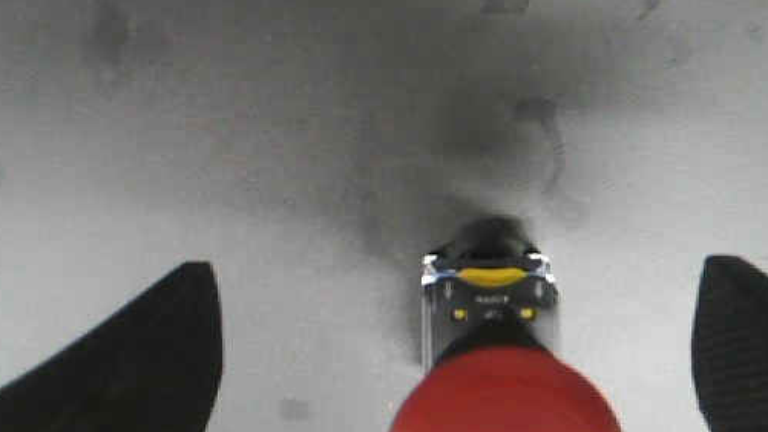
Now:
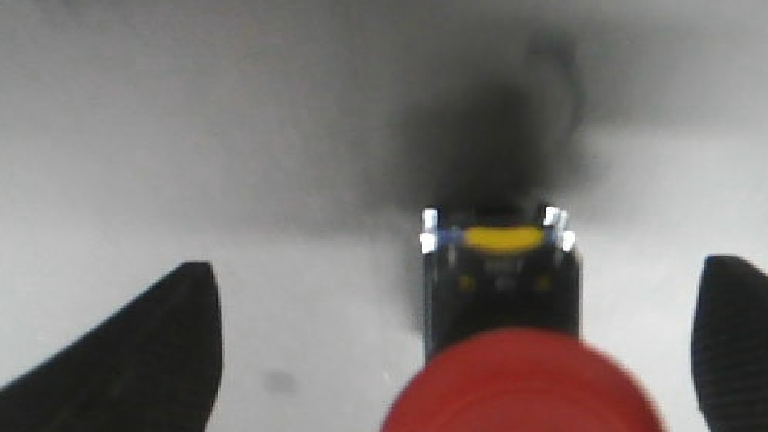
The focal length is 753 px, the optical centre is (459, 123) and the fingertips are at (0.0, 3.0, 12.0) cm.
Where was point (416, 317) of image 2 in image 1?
[417, 351]
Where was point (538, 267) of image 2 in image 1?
[523, 299]
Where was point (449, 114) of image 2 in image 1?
[446, 168]
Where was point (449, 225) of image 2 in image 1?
[446, 268]
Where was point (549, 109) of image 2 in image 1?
[533, 163]
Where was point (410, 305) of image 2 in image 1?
[412, 341]
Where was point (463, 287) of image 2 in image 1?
[458, 318]
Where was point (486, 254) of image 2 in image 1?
[477, 288]
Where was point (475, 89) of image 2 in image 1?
[469, 146]
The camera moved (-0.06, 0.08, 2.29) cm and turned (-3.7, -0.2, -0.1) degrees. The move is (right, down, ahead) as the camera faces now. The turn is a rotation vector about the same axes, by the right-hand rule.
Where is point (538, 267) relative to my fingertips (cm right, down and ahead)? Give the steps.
In image 1: (523, 299)
Lens distortion: small
With the camera's turn undone = (523, 299) rotated by (3.7, 0.2, 0.1) degrees = (525, 249)
Disparity in y = 249 - 267 = -18 px
Pixels from centre = 249 - 123 = 126 px
Depth = (focal length * move down - pixels from centre * move ahead) / disparity = (753 * 0.08 - 126 * 2.29) / (-18) = (60.24 - 288.54) / (-18) = -228.3 / (-18) = 12.7 cm
Right of the camera = (x - centre x) * depth / focal length = (538 - 459) * 12.7 / 753 = 1.3 cm
Down from the camera = (y - centre y) * depth / focal length = (267 - 123) * 12.7 / 753 = 2.4 cm
From the fingertips = (right, down, depth) - fingertips = (1.3, 2.4, 12.7) - (0.0, 3.0, 12.0) = (1.3, -0.6, 0.7) cm
Would closing now pinch that exact spot? maybe
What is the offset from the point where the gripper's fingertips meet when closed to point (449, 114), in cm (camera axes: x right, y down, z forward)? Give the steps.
In image 1: (446, 168)
Lens distortion: small
With the camera's turn undone = (446, 168) rotated by (3.7, 0.2, 0.1) degrees = (449, 119)
Disparity in y = 119 - 114 = 5 px, too small to triangulate
Depth ~ 16.2 cm
Right of the camera = (x - centre x) * depth / focal length = (449 - 459) * 16.2 / 753 = -0.2 cm
Down from the camera = (y - centre y) * depth / focal length = (114 - 123) * 16.2 / 753 = -0.2 cm
From the fingertips = (right, down, depth) - fingertips = (-0.2, -0.2, 16.2) - (0.0, 3.0, 12.0) = (-0.2, -3.2, 4.2) cm
Would closing now pinch that exact spot? no
